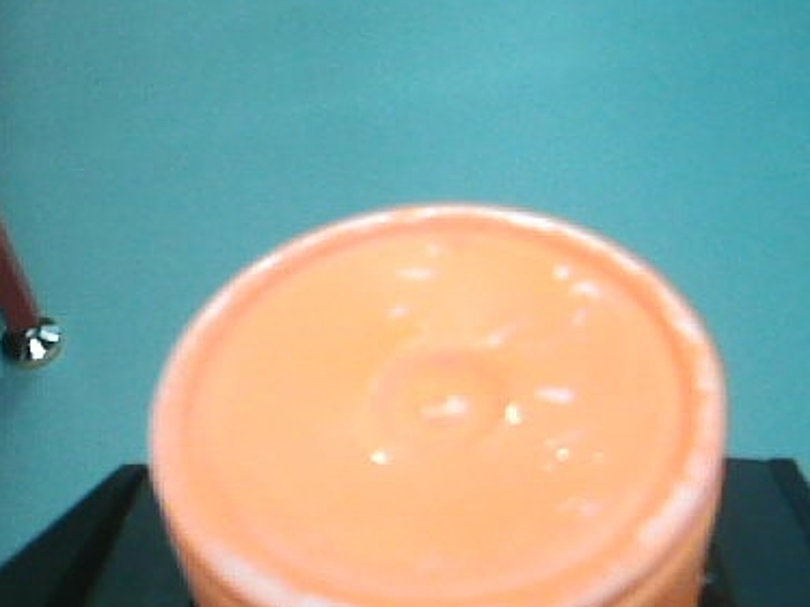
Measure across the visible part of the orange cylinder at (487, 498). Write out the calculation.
Actual span: about 4.9 cm
Opposite edges: (158, 498), (718, 498)
Span in the image = 718 - 158 = 560 px
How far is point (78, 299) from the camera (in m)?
1.523
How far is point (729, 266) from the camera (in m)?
1.544
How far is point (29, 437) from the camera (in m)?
1.362
